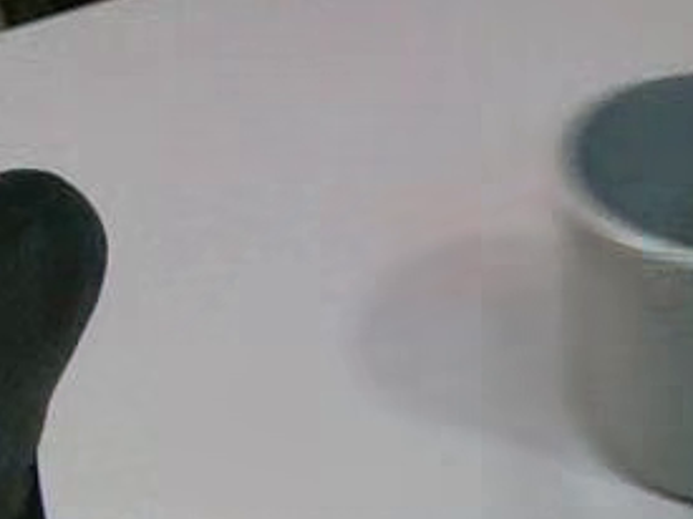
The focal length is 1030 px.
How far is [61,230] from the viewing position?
0.092m

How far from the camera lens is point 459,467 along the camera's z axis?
0.916ft

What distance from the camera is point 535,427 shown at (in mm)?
286

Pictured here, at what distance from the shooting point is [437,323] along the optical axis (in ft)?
1.048

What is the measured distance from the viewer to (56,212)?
0.301 ft

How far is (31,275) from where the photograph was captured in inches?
3.34

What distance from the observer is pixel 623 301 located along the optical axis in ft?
0.744

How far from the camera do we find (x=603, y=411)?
265 millimetres

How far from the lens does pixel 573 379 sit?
29.1cm
